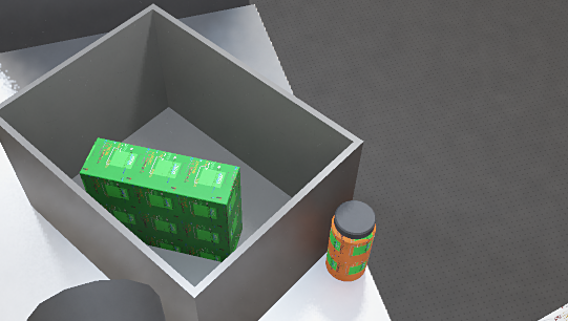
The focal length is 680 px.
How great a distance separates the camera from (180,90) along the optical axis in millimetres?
1128

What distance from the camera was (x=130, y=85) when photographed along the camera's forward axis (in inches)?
42.64

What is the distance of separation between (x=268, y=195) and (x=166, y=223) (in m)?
0.19

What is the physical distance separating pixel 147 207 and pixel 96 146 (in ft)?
0.36

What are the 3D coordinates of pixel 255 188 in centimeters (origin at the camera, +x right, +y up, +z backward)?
(-4.6, -4.5, -109.4)

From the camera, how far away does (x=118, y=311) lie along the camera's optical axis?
0.44m

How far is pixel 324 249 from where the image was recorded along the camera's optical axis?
1.01 m

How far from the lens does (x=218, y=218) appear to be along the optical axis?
0.91 meters

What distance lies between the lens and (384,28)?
7.565 feet

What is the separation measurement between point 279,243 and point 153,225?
8.60 inches

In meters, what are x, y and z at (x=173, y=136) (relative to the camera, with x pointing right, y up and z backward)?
(-0.188, 0.040, -1.155)

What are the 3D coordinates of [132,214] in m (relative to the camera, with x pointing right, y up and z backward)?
(-0.215, -0.077, -0.960)

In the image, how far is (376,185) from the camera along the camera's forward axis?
1.91 metres

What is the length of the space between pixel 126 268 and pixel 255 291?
17.0 centimetres

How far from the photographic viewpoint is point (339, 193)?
92.0 centimetres

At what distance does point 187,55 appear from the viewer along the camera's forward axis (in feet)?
3.41
